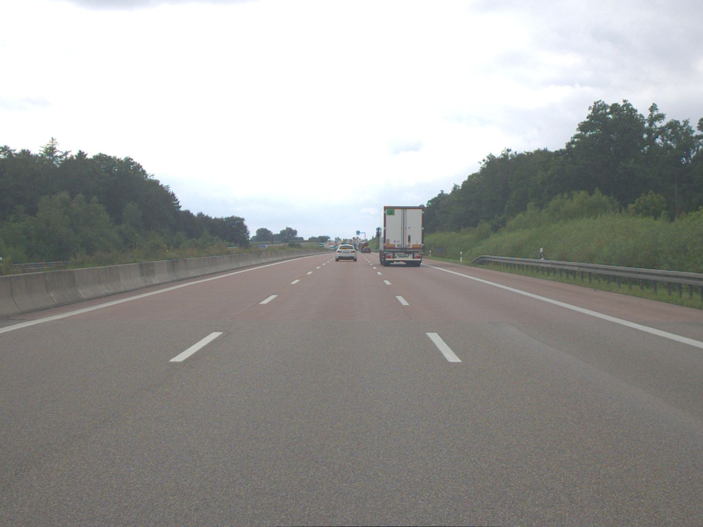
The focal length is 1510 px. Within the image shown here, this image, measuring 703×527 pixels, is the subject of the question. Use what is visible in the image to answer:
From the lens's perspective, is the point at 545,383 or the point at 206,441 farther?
the point at 545,383

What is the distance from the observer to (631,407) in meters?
14.0

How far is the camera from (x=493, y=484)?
9.56 m

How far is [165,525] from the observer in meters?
8.08

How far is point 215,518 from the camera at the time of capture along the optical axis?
332 inches

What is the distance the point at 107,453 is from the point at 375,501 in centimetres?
269

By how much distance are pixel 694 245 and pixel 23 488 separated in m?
45.5

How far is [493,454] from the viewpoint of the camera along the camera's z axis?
10909mm

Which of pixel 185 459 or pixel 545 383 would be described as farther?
pixel 545 383

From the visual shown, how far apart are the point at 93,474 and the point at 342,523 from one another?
2.31m

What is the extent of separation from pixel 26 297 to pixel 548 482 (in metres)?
23.0

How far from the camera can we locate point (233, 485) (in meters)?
9.55

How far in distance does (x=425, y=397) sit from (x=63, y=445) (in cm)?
437

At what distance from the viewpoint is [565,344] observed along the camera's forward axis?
22.6 m

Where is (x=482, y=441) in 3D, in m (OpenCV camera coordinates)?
(1.02, 1.37, 11.69)

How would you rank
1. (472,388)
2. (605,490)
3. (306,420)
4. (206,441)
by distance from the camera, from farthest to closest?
(472,388) → (306,420) → (206,441) → (605,490)

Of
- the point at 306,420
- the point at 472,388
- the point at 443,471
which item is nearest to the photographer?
the point at 443,471

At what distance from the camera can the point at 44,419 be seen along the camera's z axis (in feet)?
42.6

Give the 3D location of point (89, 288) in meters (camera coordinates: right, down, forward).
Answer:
(-6.61, 0.64, 38.11)

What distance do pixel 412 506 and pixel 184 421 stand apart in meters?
4.42

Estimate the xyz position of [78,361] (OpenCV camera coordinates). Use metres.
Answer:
(-3.42, 1.22, 18.94)

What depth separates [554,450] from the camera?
11.1m

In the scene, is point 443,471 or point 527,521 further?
point 443,471
